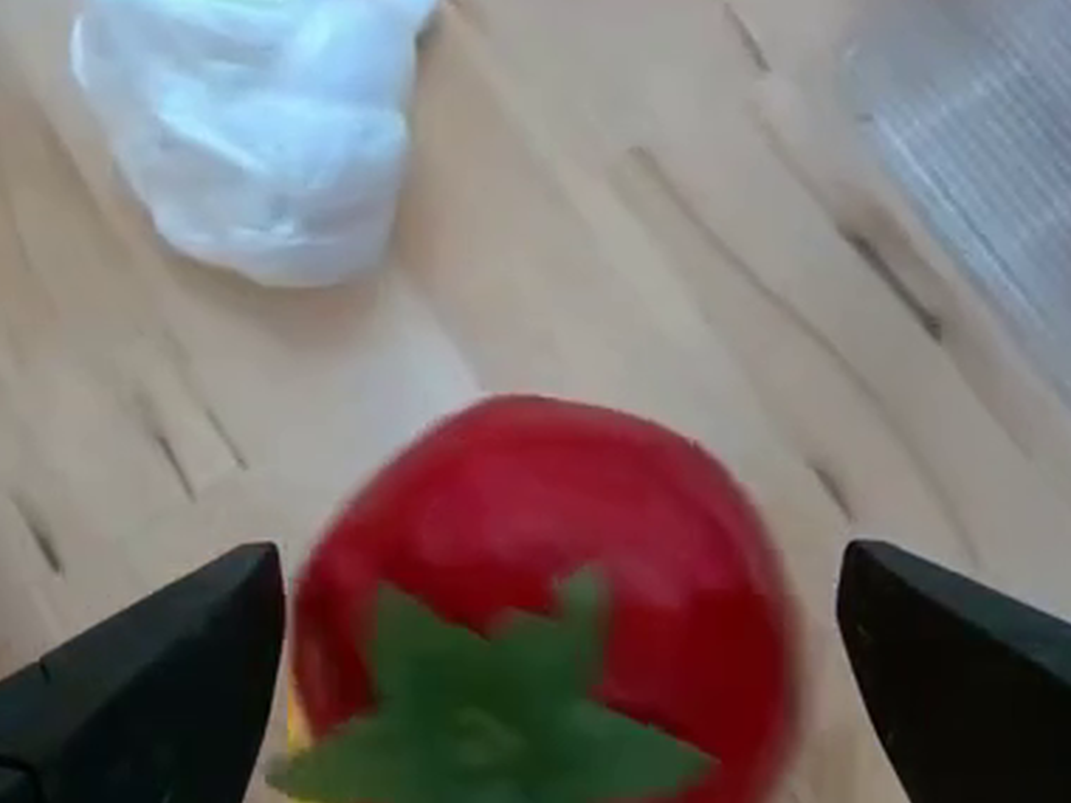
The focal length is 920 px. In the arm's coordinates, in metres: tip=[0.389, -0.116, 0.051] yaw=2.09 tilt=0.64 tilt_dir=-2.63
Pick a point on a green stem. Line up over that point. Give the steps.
Green stem: at (536, 655)
Where the gripper would land: (566, 586)
Error right in the picture ≈ -0.005 m
Error up in the picture ≈ -0.009 m
Picture right, in the arm's axes = (cos(yaw), sin(yaw)) = (cos(2.09), sin(2.09)) = (-0.496, 0.868)
Picture up, in the arm's axes = (-sin(yaw), cos(yaw)) = (-0.868, -0.496)
Move = error right × picture right + error up × picture up = -0.005 × (-0.496, 0.868) + (-0.009) × (-0.868, -0.496) = (0.010, 0.000) m
Goal = tip + move = (0.389, -0.116) + (0.010, 0.000) = (0.399, -0.116) m
Length of the move = √(0.010² + 0.000²) = 0.010 m
Lined up before the move (within 0.02 m)? 0.010 < 0.02, so yes
